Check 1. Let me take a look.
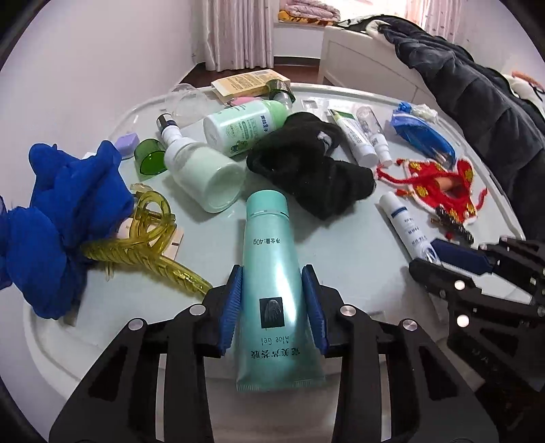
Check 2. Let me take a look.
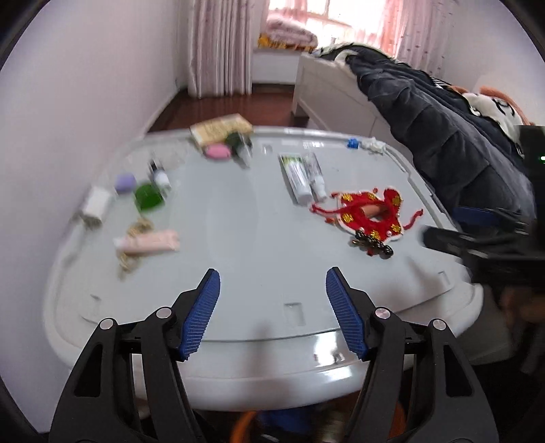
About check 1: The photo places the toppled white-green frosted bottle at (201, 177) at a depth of 0.132 m.
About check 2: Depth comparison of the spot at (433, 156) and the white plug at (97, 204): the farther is the spot at (433, 156).
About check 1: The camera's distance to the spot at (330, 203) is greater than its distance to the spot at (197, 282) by 0.023 m.
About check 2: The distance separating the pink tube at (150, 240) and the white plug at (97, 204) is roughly 0.122 m.
